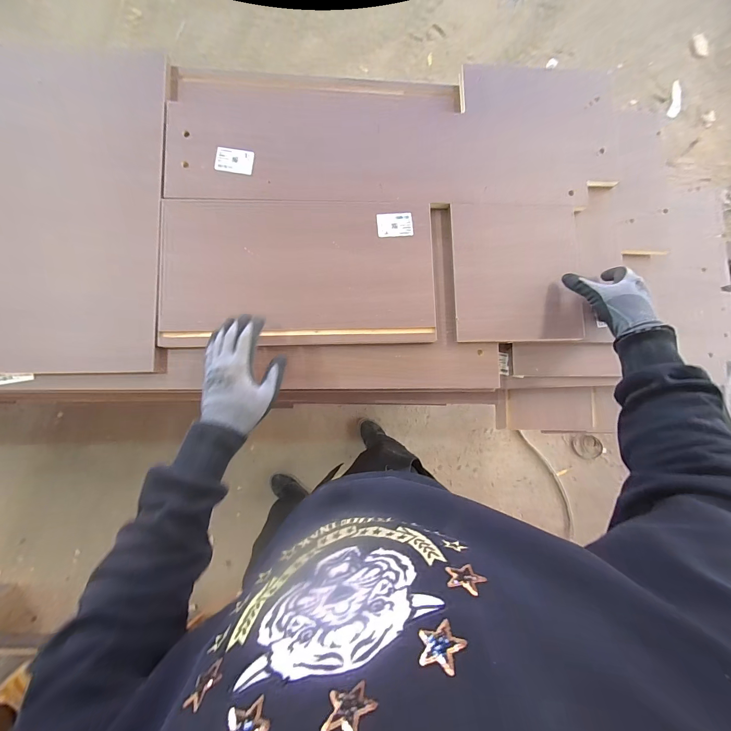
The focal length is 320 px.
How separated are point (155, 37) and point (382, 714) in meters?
2.43

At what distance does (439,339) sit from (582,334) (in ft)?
0.82

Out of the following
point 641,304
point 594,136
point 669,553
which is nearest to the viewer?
point 669,553

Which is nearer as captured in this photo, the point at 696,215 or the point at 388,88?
the point at 388,88

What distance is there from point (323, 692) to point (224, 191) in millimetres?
630

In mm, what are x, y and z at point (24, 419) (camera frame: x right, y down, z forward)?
(-1348, 213, 1285)

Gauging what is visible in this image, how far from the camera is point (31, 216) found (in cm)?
87.2

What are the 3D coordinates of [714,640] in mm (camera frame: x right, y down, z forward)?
(180, 142, 168)

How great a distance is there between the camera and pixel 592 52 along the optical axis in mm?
1766

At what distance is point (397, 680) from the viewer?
174 millimetres

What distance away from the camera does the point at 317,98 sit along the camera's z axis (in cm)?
59.6

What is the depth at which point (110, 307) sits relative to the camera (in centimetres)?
112.6

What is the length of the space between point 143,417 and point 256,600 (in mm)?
1356

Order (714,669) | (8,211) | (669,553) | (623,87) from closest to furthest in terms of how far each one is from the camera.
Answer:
(714,669) → (669,553) → (8,211) → (623,87)

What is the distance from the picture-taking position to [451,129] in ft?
2.00

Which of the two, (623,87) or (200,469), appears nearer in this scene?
(200,469)

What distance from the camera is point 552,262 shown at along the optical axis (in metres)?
0.58

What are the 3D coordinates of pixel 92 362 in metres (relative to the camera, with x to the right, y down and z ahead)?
(-0.906, -0.010, 1.076)

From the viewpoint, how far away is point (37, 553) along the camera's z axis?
4.187ft

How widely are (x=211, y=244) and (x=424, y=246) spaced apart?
0.35 metres

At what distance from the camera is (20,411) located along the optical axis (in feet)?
4.19

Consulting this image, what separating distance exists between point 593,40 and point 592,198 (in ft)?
6.64

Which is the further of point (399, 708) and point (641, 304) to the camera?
point (641, 304)
